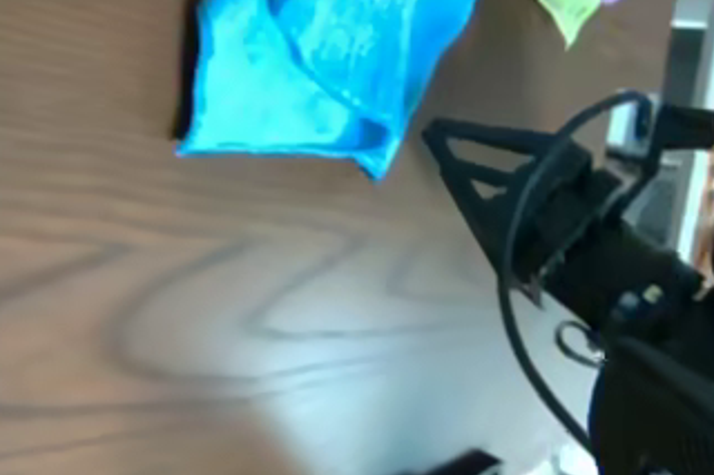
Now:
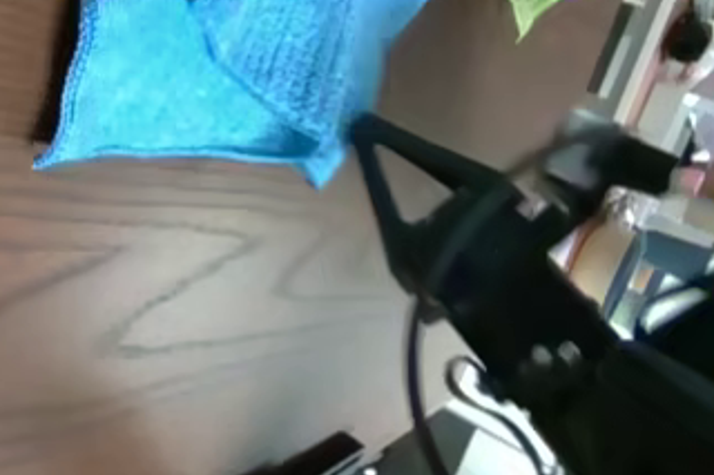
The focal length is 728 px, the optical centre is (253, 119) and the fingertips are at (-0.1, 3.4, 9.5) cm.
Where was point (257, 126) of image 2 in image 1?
[338, 127]
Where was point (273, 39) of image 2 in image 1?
[343, 49]
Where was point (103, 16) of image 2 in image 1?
[215, 28]
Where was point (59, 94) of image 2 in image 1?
[190, 93]
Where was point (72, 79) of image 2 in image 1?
[199, 78]
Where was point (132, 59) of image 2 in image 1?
[240, 66]
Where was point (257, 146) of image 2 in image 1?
[340, 143]
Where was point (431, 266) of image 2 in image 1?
[508, 225]
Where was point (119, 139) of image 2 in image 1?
[236, 137]
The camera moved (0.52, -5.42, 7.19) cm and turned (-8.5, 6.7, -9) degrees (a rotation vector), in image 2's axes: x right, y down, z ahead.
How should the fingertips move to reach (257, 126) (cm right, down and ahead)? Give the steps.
Same point in image 1: (338, 127)
Lens distortion: small
With the camera's turn undone = (338, 127) rotated by (8.5, -6.7, 9) degrees = (259, 26)
Shift in y = 26 - 126 = -100 px
Pixels from centre = 26 - 119 = -93 px
Depth = (focal length × move down - pixels from centre × move ahead) / shift = (728 × (-5.42) - (-93) × 7.19) / (-100) = (-3945.76 - (-668.67)) / (-100) = -3277.09 / (-100) = 32.8 cm
Right of the camera = (x - centre x) × depth / focal length = (257 - 253) × 32.8 / 728 = 0.2 cm
Down from the camera = (y - centre y) × depth / focal length = (126 - 119) × 32.8 / 728 = 0.3 cm
From the fingertips = (right, down, depth) - fingertips = (0.2, 0.3, 32.8) - (-0.1, 3.4, 9.5) = (0.3, -3.1, 23.3) cm
Between the fingers? no
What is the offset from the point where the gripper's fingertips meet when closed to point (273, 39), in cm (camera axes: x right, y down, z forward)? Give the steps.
Same point in image 1: (343, 49)
Lens distortion: small
With the camera's turn undone = (343, 49) rotated by (8.5, -6.7, 9) degrees = (277, -52)
Shift in y = -52 - 39 = -91 px
Pixels from centre = -52 - 119 = -171 px
Depth = (focal length × move down - pixels from centre × move ahead) / shift = (728 × (-5.42) - (-171) × 7.19) / (-91) = (-3945.76 - (-1229.49)) / (-91) = -2716.27 / (-91) = 29.8 cm
Right of the camera = (x - centre x) × depth / focal length = (273 - 253) × 29.8 / 728 = 0.8 cm
Down from the camera = (y - centre y) × depth / focal length = (39 - 119) × 29.8 / 728 = -3.3 cm
From the fingertips = (right, down, depth) - fingertips = (0.8, -3.3, 29.8) - (-0.1, 3.4, 9.5) = (0.9, -6.7, 20.3) cm
Between the fingers? no
